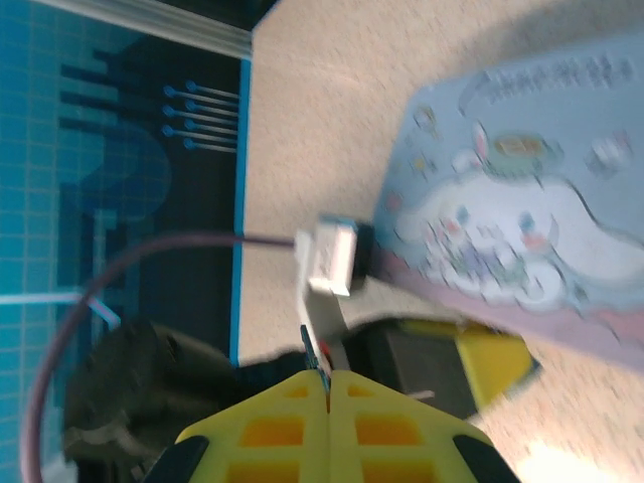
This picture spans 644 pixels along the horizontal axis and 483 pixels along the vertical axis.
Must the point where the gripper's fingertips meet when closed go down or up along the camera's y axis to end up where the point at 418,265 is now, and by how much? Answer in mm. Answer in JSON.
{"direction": "up", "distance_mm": 24}

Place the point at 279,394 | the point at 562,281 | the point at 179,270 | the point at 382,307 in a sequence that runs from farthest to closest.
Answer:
the point at 179,270 > the point at 382,307 > the point at 562,281 > the point at 279,394

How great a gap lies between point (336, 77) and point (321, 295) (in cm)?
34.4

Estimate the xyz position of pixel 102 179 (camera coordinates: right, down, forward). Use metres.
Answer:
(-0.387, -0.115, 0.683)

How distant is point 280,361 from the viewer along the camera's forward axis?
0.233m

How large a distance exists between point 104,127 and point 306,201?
0.417m

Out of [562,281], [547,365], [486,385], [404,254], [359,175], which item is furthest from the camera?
[359,175]

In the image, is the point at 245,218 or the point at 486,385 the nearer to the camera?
the point at 486,385

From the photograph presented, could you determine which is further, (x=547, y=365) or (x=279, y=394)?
(x=547, y=365)

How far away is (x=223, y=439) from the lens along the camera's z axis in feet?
0.206

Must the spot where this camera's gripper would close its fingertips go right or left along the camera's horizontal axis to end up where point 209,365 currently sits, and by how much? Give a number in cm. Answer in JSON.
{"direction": "left", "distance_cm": 6.1}

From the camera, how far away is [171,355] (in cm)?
18.7

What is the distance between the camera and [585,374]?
0.758 feet

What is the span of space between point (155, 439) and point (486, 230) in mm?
184

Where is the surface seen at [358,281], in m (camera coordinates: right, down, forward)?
(0.020, 0.020, 0.221)

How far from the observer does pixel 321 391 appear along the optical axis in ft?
0.260

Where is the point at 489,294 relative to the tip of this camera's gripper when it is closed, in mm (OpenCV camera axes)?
(75, -12, 88)

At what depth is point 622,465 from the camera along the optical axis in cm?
21.4

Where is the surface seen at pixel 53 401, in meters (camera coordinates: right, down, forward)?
(-0.455, 0.264, 0.658)

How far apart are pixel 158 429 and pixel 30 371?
24.68 inches

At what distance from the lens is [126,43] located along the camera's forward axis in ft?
2.263

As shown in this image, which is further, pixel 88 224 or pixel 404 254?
pixel 88 224

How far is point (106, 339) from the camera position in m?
0.202

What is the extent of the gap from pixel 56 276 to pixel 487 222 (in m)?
0.707

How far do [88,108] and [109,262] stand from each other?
0.876ft

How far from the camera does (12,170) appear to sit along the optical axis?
618mm

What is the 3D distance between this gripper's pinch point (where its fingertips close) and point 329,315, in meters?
0.123
